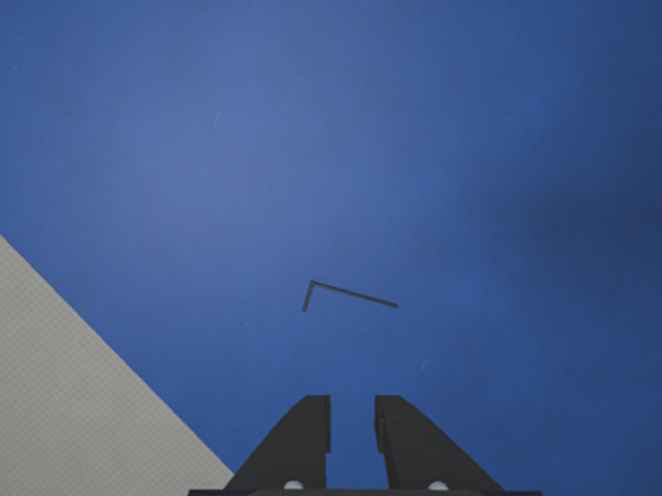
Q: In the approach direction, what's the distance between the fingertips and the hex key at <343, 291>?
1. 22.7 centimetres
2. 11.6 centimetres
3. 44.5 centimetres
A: 1
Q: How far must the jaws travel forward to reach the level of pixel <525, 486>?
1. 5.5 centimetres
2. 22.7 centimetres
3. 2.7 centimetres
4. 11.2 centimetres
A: 2
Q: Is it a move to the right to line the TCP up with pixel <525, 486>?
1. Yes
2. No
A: 1
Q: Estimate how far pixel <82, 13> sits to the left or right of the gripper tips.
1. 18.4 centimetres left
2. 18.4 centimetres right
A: 1
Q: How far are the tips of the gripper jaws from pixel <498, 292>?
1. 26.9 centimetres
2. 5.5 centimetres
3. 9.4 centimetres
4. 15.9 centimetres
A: 1
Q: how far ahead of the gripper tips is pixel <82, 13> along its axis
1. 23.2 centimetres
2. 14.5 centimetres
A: 1
